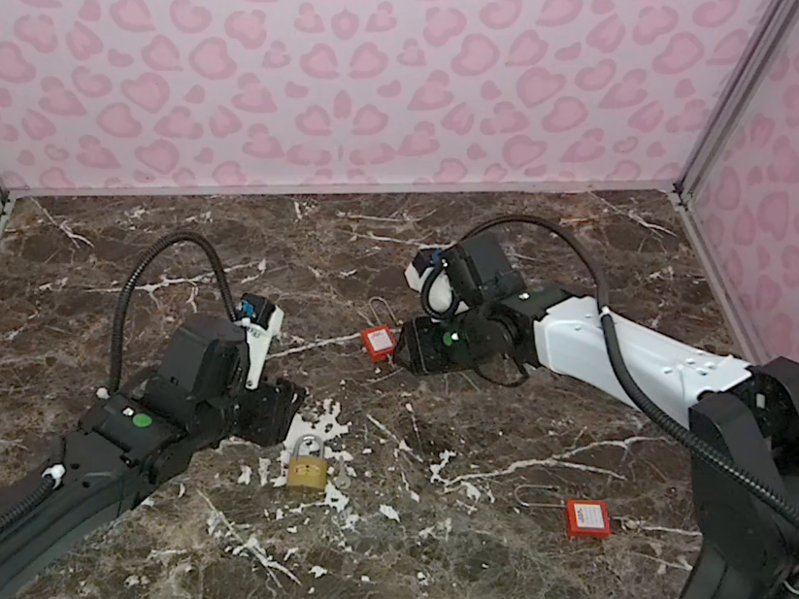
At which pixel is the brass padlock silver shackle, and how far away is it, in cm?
(308, 459), 93.3 cm
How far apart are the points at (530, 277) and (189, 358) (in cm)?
66.1
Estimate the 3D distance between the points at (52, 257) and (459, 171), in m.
0.689
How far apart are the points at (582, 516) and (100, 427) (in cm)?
58.8
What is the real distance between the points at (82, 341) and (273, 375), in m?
0.282
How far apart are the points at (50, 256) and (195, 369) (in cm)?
61.2
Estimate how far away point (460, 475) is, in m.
0.914
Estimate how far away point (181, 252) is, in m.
1.152
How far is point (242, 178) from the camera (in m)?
1.256
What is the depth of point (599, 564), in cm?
84.4
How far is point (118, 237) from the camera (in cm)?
117.4
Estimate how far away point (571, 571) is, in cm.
83.9
